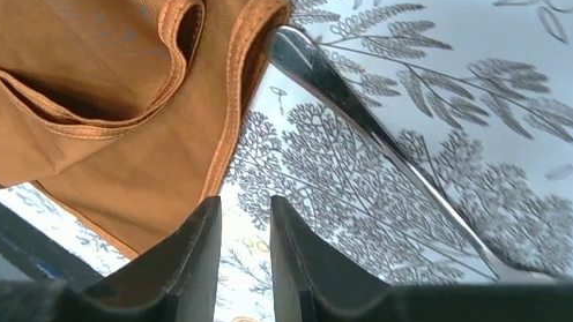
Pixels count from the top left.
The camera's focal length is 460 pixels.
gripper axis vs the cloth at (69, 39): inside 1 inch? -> No
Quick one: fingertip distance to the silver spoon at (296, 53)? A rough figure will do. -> 0.05 meters
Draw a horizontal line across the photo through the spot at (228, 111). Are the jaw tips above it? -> No
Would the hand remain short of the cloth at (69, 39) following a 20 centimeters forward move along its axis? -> No
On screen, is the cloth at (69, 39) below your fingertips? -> No
